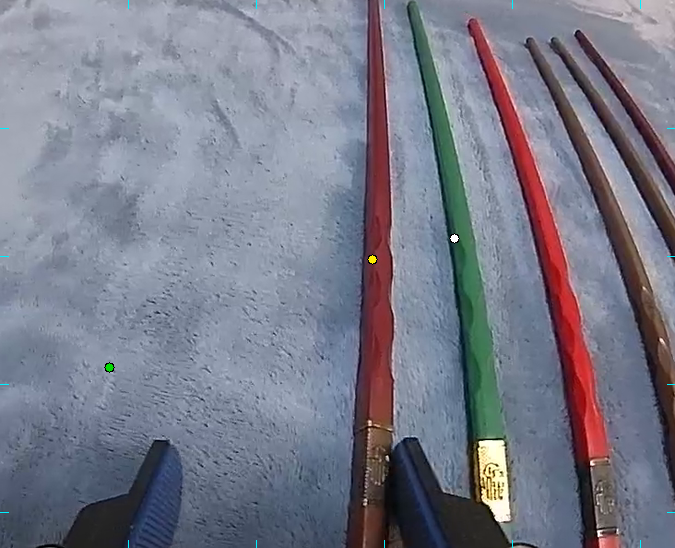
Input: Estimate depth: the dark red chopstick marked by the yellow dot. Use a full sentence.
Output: The distance from the camera to the dark red chopstick marked by the yellow dot is 153 mm.
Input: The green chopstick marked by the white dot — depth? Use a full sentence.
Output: Seen from the camera, the green chopstick marked by the white dot lies at a depth of 162 mm.
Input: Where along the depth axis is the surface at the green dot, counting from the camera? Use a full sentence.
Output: From the lens, the surface at the green dot is about 126 mm away.
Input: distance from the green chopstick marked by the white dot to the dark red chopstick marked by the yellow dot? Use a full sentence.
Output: The distance separating the green chopstick marked by the white dot and the dark red chopstick marked by the yellow dot is roughly 27 mm.
